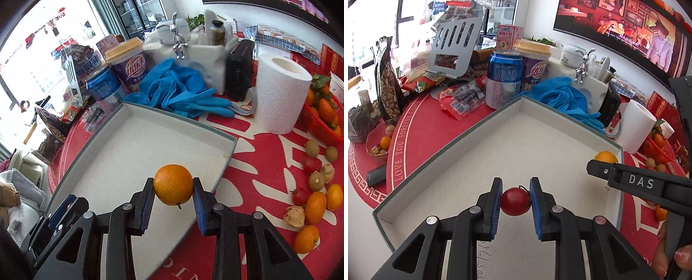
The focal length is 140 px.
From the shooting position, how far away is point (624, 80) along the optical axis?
126.7 centimetres

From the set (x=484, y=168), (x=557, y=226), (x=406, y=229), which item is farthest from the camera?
(x=484, y=168)

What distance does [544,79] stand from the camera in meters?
0.309

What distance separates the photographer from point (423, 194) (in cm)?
12.7

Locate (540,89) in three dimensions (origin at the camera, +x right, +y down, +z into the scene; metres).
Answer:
(0.042, -0.103, 0.284)

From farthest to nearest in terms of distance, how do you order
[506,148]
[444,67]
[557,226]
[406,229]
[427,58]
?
[427,58] → [444,67] → [506,148] → [406,229] → [557,226]

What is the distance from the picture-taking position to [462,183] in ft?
0.490

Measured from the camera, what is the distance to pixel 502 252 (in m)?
0.103

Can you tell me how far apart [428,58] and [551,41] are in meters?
1.825

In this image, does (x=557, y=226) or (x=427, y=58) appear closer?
(x=557, y=226)

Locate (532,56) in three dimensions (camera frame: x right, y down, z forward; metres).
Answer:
(0.024, -0.155, 0.234)

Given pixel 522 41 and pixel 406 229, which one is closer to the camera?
pixel 406 229

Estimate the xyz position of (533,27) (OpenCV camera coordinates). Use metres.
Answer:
(0.198, -1.558, 1.556)

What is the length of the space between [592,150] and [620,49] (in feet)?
5.842

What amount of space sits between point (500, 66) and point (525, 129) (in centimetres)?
11.2

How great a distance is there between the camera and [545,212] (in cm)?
7.3

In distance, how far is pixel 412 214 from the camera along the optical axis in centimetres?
10.6

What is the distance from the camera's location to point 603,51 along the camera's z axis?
52.01 inches

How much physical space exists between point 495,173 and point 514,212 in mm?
73

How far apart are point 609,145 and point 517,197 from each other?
0.659 ft

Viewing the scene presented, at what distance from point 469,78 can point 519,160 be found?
0.222 m

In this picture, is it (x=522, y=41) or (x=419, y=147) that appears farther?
(x=522, y=41)

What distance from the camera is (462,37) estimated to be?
0.216 meters
